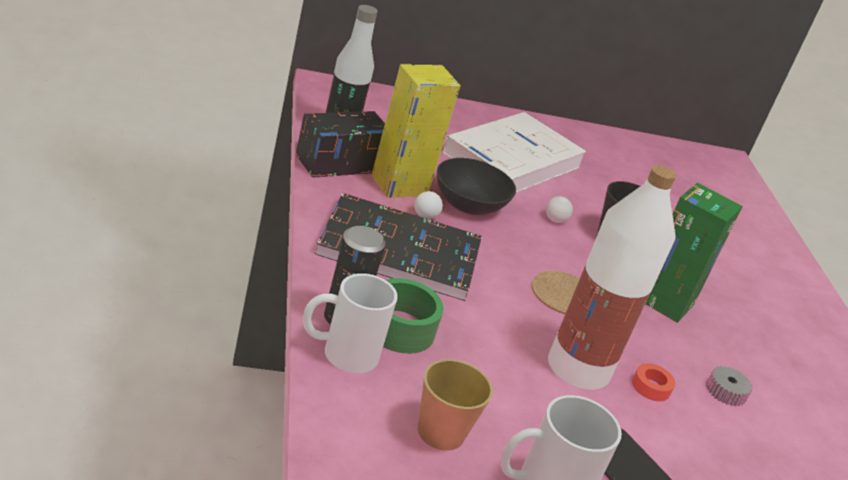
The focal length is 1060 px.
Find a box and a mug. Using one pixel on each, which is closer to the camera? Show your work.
Box: at (415, 130), depth ~ 159.6 cm
Mug: at (559, 452), depth ~ 113.8 cm
Compare the depths: 113.8 < 159.6
Closer: mug
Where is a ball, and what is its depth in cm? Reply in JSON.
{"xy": [559, 209], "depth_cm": 169.2}
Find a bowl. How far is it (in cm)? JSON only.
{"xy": [474, 185], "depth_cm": 173.0}
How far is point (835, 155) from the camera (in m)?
4.15
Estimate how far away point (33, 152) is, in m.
2.82
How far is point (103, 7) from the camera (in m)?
3.63
